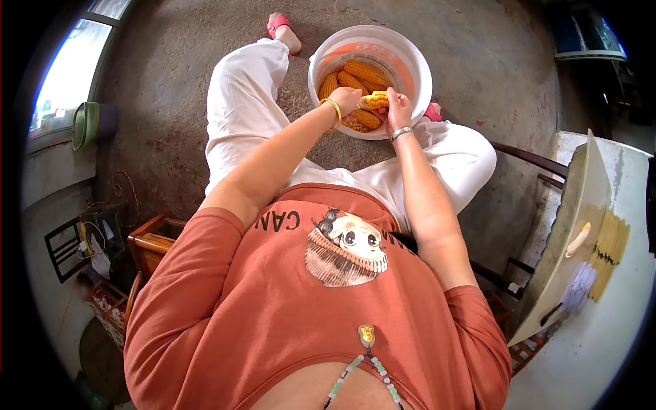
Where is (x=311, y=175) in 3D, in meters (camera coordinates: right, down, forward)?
(-0.054, -0.056, 0.361)

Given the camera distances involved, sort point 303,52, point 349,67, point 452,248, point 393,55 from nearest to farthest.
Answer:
point 452,248 < point 393,55 < point 349,67 < point 303,52

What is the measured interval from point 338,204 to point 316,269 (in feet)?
0.47

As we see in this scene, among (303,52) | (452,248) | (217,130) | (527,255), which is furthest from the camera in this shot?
(527,255)

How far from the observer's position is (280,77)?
52.9 cm

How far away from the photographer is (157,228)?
2.325ft

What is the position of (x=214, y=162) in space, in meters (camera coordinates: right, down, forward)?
(-0.268, -0.095, 0.374)

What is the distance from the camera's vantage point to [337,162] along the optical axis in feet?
2.73

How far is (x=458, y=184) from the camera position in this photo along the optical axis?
384mm

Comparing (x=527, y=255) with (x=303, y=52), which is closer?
(x=303, y=52)

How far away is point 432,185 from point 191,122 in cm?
92.6

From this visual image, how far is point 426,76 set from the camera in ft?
1.43

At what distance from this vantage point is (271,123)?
39.9cm

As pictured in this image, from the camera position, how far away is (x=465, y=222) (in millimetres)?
1042

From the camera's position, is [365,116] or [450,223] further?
[365,116]

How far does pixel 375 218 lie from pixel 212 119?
0.38 meters

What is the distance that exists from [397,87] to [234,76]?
1.725ft

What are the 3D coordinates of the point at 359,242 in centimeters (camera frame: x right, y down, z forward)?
(2.0, 4.0, 23.9)

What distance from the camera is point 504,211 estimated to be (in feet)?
3.42

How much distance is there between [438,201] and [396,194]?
0.10 meters

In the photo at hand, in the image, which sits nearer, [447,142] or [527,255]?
[447,142]

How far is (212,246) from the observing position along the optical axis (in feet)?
0.60

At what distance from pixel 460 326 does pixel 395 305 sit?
104 millimetres
